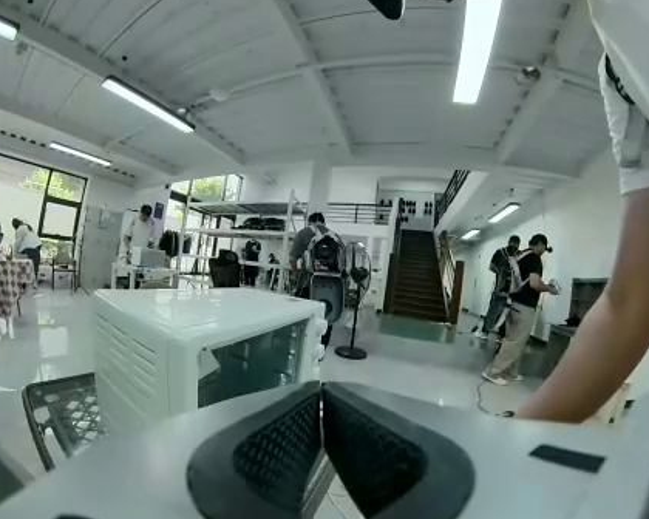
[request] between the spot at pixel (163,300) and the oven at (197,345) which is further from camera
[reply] the spot at pixel (163,300)
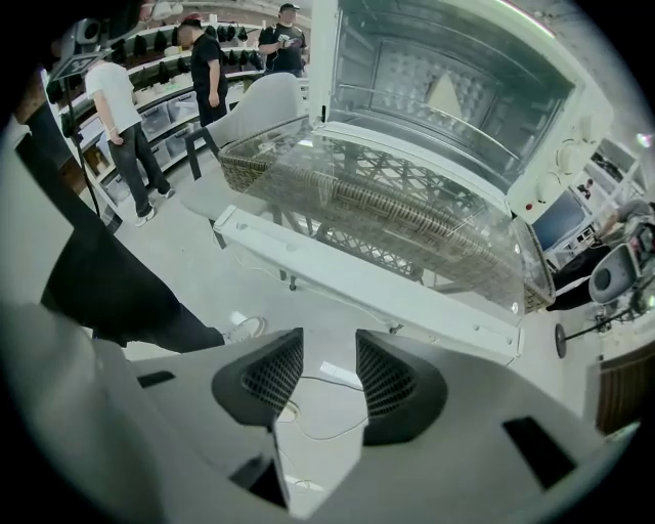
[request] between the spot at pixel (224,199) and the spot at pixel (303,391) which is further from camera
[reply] the spot at pixel (303,391)
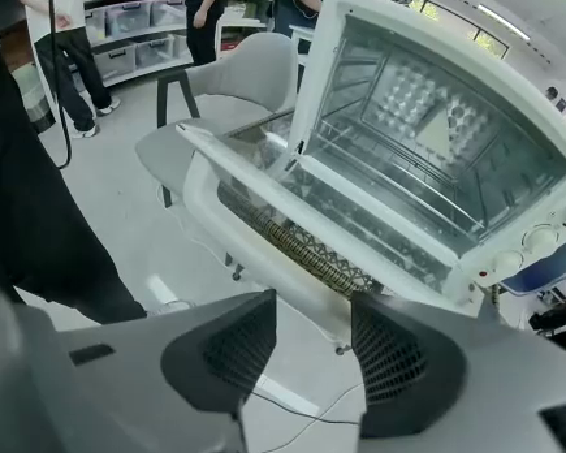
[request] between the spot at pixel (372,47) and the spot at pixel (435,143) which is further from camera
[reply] the spot at pixel (435,143)
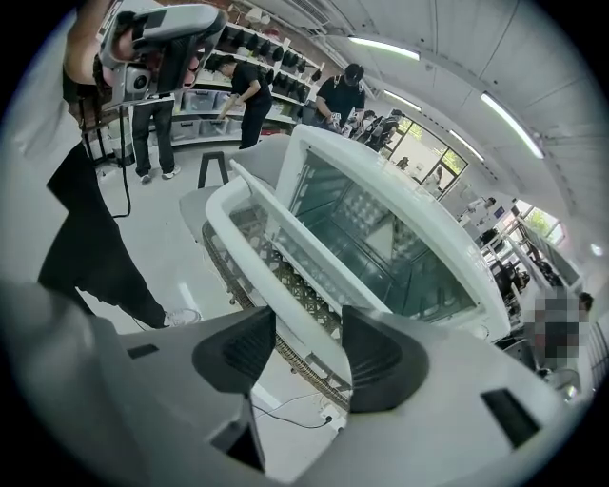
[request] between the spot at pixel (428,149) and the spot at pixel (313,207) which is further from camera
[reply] the spot at pixel (428,149)
